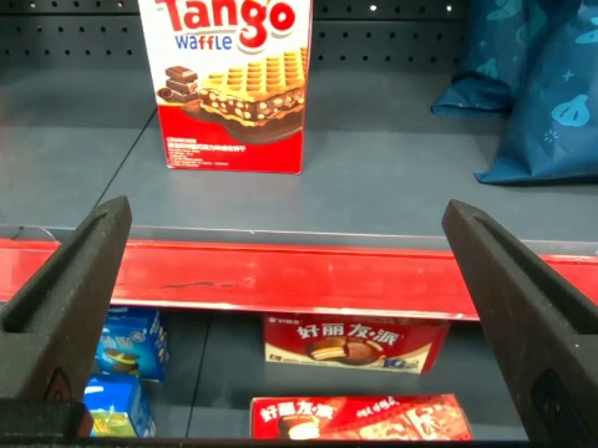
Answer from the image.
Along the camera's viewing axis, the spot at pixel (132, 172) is 296 mm out.
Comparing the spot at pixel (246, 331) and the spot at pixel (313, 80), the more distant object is the spot at pixel (246, 331).
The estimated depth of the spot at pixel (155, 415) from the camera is 564 mm.
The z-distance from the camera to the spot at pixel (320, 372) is 637 mm.
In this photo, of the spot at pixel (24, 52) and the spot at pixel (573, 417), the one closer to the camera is the spot at pixel (573, 417).
